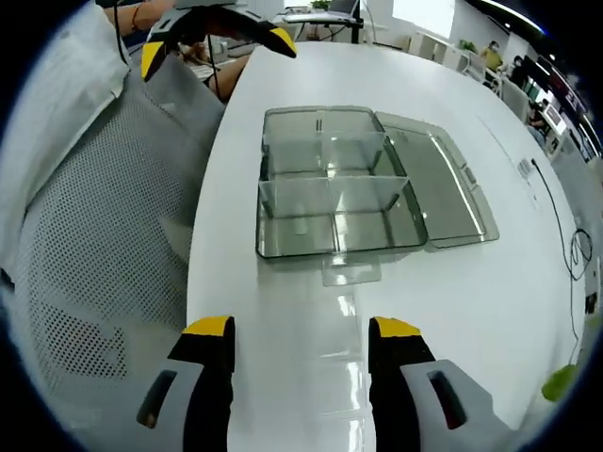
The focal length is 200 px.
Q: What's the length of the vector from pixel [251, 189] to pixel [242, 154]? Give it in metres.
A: 0.058 metres
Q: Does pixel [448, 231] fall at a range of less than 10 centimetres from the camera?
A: No
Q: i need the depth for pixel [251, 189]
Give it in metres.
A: 0.198 metres
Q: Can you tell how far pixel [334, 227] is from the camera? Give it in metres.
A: 0.175 metres
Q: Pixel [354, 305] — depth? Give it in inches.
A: 5.8 inches
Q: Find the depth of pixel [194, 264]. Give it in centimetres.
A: 16.6 centimetres
